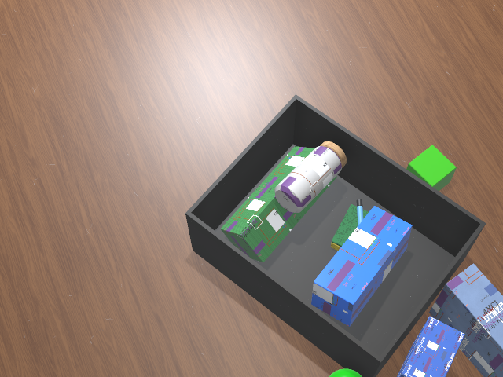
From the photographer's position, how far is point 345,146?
151.1 centimetres

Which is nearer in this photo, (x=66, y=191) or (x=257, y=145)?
(x=257, y=145)

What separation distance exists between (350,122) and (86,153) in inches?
20.69

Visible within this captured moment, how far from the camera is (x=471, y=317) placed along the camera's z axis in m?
1.35

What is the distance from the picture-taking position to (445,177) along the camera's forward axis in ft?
5.09

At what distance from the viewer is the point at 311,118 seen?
151.9 centimetres

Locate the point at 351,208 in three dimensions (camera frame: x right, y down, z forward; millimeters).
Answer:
(185, 37, 1556)

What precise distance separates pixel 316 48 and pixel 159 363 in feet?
2.38

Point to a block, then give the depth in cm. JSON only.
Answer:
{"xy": [432, 168], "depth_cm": 155.7}

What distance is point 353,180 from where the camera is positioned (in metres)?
1.59

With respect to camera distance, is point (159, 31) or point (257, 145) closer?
point (257, 145)

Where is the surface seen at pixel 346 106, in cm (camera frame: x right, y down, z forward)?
(19.1, -16.5, 169.1)

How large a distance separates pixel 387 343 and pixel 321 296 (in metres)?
0.17

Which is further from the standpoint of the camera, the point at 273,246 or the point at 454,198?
the point at 454,198

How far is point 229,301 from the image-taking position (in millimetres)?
1516

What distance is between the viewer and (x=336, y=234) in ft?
5.03

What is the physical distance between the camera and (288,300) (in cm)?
137.9

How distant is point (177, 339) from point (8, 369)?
0.30 meters
